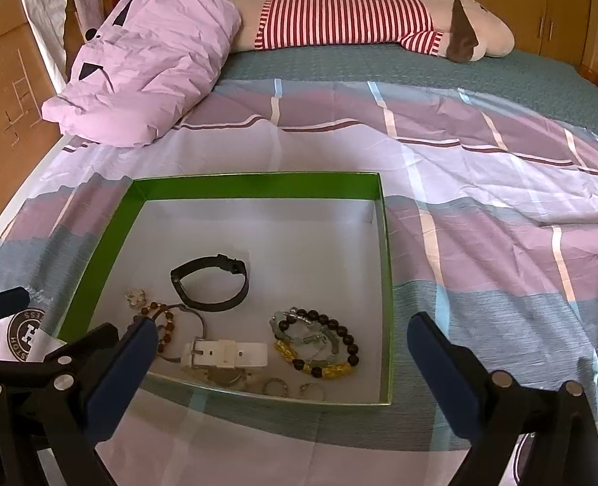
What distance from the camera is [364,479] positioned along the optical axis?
17.7cm

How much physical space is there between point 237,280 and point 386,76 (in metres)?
0.559

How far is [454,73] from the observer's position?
1.948 ft

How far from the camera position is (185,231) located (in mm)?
344

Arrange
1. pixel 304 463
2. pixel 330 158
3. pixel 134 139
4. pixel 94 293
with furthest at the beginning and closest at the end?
pixel 134 139 > pixel 330 158 > pixel 94 293 > pixel 304 463

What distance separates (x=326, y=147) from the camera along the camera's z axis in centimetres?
41.4

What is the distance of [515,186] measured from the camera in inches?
13.49

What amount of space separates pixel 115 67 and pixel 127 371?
63.4cm

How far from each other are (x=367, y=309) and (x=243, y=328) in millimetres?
115

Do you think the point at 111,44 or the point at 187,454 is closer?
the point at 187,454

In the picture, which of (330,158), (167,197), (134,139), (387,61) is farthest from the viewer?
(387,61)

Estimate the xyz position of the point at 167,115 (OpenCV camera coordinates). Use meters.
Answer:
(-0.241, -0.235, 0.482)

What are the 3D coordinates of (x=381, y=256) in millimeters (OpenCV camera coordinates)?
(72, 12, 253)

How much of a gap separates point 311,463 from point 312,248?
0.685 feet

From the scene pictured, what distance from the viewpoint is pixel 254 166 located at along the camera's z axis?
412mm

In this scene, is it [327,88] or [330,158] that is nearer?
[330,158]

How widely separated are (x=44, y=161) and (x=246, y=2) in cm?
71.6

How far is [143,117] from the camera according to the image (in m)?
0.448

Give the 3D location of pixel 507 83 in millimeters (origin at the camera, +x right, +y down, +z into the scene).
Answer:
(556, -408, 566)

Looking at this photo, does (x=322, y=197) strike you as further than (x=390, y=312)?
Yes

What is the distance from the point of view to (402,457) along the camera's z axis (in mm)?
183

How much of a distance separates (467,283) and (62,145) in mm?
845

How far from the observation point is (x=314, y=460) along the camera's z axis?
0.192m
